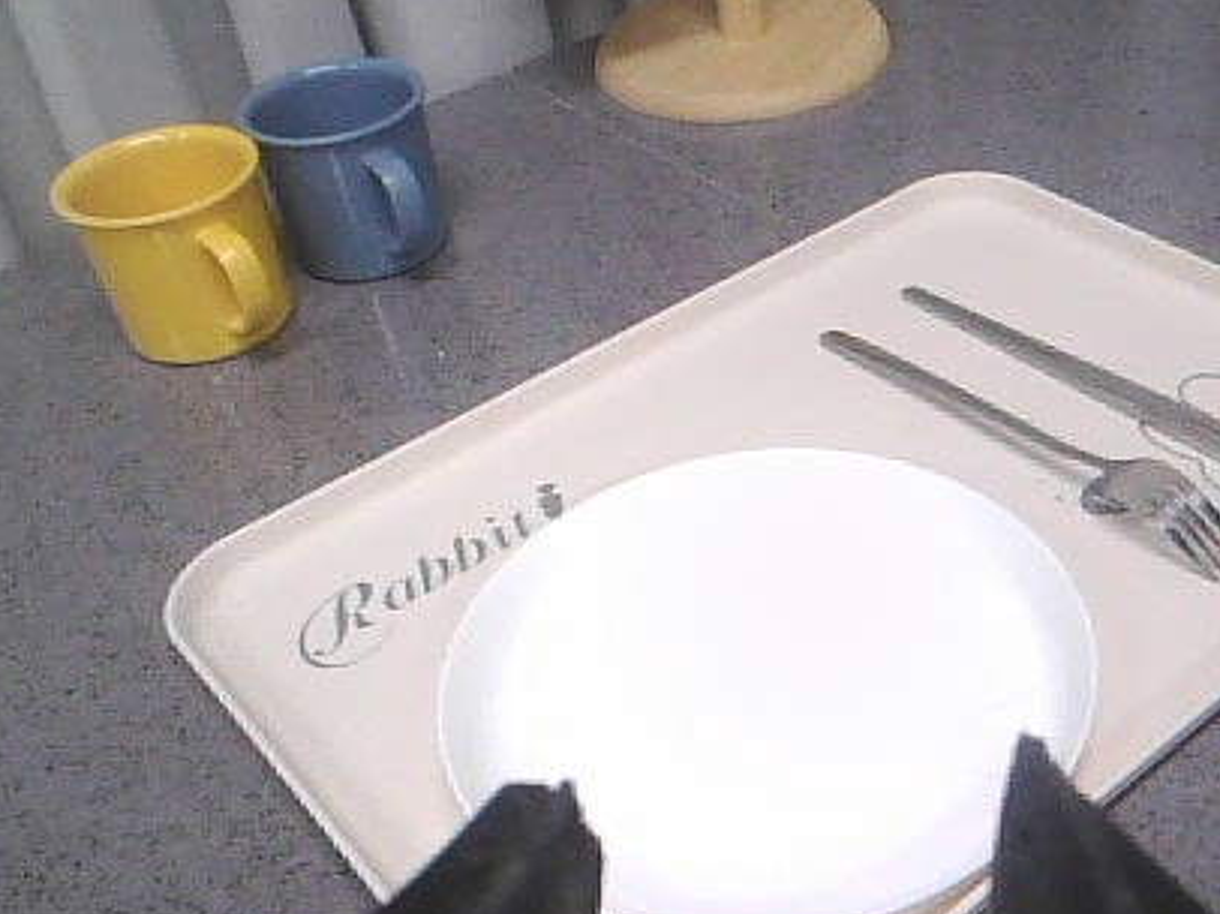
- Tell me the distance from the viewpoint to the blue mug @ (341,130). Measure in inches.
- 24.5 in
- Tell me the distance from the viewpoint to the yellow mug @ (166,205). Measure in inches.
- 23.1 in
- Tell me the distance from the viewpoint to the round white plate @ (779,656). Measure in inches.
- 17.0 in
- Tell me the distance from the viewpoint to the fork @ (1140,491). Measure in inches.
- 18.9 in
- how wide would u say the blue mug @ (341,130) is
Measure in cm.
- 6.3 cm
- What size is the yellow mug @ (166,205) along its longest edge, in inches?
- 3.7 in
